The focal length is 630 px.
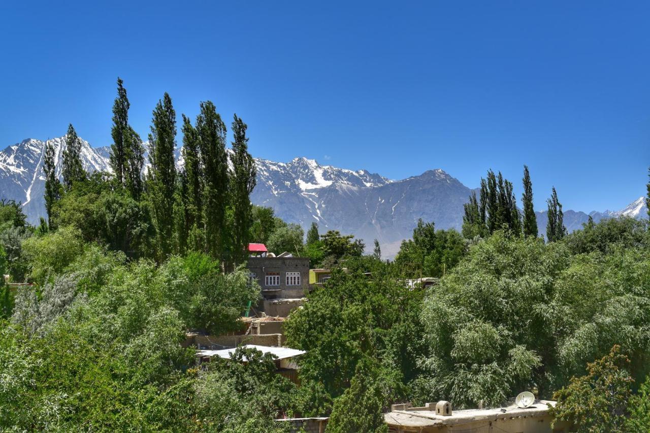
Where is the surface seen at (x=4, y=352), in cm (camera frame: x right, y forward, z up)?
(-608, 1190, -259)

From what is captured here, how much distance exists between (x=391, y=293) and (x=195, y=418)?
18.5m

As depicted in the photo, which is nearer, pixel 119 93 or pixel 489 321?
pixel 489 321

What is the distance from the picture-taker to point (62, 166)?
53.8 meters

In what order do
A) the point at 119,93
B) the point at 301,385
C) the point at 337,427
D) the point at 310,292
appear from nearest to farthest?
the point at 337,427
the point at 301,385
the point at 310,292
the point at 119,93

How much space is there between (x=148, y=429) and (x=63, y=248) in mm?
24324

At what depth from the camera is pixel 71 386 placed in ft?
46.8

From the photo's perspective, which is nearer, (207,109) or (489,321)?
(489,321)

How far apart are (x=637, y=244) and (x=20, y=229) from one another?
50721 mm

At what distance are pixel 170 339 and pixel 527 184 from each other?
4724 centimetres

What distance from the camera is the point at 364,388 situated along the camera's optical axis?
797 inches

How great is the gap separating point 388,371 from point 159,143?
878 inches

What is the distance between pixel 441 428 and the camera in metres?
17.2

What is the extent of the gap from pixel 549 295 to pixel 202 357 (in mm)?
14515

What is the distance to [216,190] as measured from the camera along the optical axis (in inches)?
1501

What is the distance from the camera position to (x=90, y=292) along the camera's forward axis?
93.2ft

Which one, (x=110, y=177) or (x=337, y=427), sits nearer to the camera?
(x=337, y=427)

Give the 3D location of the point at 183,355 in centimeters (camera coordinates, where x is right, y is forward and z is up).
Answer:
(-485, 2139, -473)

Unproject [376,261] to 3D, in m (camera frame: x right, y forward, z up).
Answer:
(4.27, 51.84, -3.74)

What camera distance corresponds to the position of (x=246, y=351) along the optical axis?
21359mm

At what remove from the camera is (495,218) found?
190 ft

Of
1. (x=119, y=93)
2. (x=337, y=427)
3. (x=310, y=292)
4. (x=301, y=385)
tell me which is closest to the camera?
(x=337, y=427)

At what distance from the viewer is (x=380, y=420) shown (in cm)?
1775
